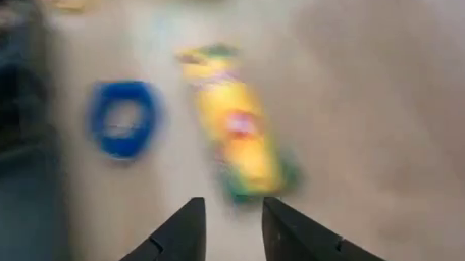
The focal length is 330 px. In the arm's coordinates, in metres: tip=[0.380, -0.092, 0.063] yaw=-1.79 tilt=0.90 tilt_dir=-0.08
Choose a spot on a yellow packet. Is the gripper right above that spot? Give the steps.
Yellow packet: pixel (240, 137)
Spot straight below the gripper: (244, 253)
Gap right in the image ≈ 0.003 m
Gap up in the image ≈ 0.051 m
Image right, in the arm's axes = (cos(yaw), sin(yaw)) = (cos(-1.79), sin(-1.79)) = (-0.217, -0.976)
Image up, in the arm's axes = (-sin(yaw), cos(yaw)) = (0.976, -0.217)
Move = gap right × image right + gap up × image up = 0.003 × (-0.217, -0.976) + 0.051 × (0.976, -0.217) = (0.049, -0.014) m
Target = tip + move = (0.380, -0.092) + (0.049, -0.014) = (0.429, -0.106) m
Distance to move = √(0.049² + (-0.014)²) = 0.051 m
Lined up (within 0.02 m)? 0.051 ≥ 0.02, so no
